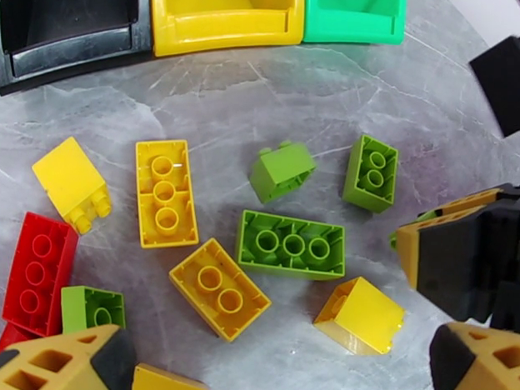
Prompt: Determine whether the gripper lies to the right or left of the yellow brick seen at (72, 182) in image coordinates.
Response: Right.

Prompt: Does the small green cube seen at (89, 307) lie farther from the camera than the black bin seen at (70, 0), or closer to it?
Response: Closer.

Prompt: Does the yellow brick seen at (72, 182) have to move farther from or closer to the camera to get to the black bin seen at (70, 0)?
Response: Farther.

